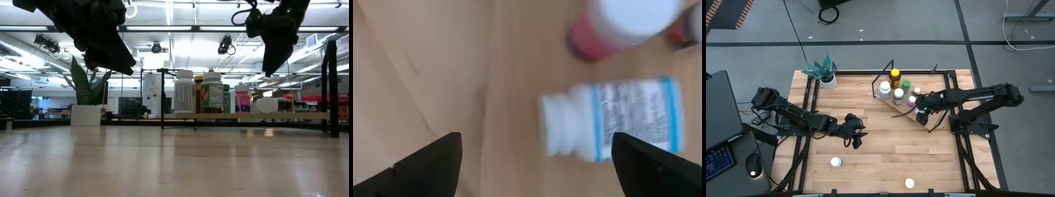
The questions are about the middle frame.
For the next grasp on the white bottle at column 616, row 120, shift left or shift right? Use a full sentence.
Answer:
For alignment with the white bottle at column 616, row 120, the direction of travel is right.
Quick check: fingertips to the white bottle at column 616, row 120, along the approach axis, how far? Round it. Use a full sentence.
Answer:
Along the gripper's pointing direction, the white bottle at column 616, row 120 lies ahead of the fingertips by 2 in.
